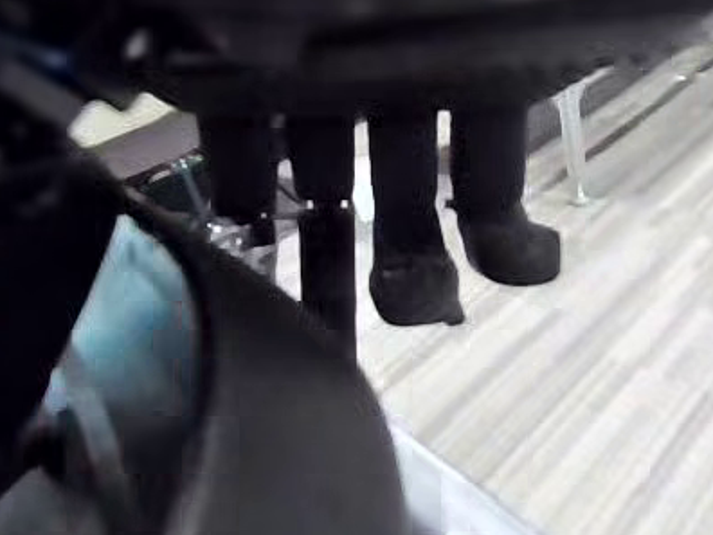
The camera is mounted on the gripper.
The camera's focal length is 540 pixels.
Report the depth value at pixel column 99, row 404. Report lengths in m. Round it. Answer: It's 0.09 m away.
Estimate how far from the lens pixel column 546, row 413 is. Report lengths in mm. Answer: It's about 800 mm away.
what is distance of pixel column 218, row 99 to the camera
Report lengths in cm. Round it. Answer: About 7 cm.
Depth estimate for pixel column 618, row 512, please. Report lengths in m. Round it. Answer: Its depth is about 0.67 m.
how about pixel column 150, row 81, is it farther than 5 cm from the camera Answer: yep
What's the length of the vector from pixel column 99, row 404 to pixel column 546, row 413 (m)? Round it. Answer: 0.79 m or so.
